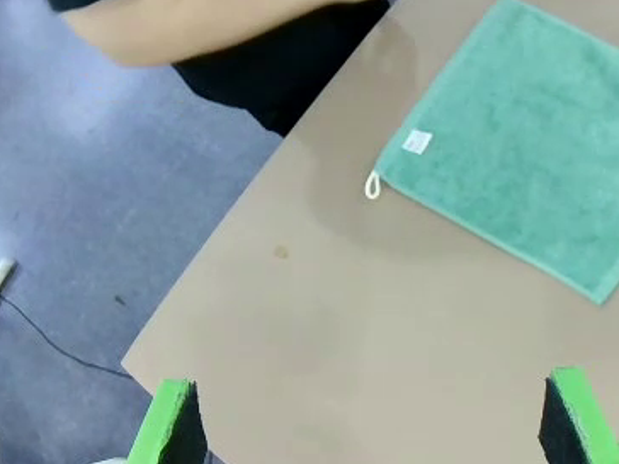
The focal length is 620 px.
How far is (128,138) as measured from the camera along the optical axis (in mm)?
2127

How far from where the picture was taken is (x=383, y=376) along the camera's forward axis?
28.17 inches

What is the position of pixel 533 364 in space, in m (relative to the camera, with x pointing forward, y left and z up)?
(0.666, -0.254, -0.154)

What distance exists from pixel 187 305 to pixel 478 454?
1.384 ft

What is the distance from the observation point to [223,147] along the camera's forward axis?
1985 millimetres

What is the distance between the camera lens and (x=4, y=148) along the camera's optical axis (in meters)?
2.35

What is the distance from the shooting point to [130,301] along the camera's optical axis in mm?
1911

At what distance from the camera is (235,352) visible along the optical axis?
78.0cm

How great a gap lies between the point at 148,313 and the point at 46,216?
61.8cm

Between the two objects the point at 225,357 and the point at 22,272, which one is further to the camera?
the point at 22,272

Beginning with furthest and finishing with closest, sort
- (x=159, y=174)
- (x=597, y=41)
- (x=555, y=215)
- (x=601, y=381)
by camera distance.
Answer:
(x=159, y=174), (x=597, y=41), (x=555, y=215), (x=601, y=381)

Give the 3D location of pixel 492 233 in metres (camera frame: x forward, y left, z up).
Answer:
(0.730, -0.222, -0.002)

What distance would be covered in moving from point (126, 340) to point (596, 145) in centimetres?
154.8

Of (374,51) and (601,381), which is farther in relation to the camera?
(374,51)

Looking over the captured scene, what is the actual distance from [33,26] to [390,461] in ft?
8.63

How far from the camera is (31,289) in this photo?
2.06 metres

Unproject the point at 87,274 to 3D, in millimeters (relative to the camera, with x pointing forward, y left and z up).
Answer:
(1997, 751, -144)

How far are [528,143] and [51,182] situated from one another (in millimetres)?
1904

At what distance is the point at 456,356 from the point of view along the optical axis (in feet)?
2.29

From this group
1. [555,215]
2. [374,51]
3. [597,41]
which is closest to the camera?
[555,215]

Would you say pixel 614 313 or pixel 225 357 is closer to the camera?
pixel 614 313

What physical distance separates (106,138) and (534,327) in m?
1.85

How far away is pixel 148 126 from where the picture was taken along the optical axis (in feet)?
6.95
